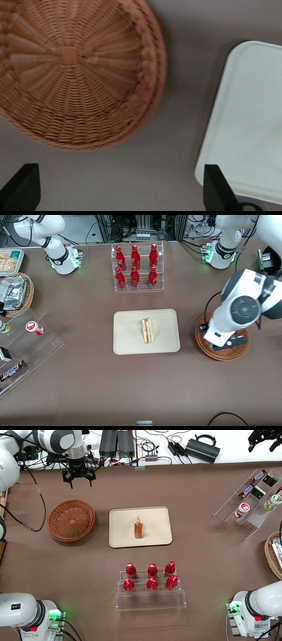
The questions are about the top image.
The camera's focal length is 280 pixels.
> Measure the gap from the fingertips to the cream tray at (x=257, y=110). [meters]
approx. 0.327 meters
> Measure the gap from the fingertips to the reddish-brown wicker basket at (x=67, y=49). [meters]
approx. 0.305 meters
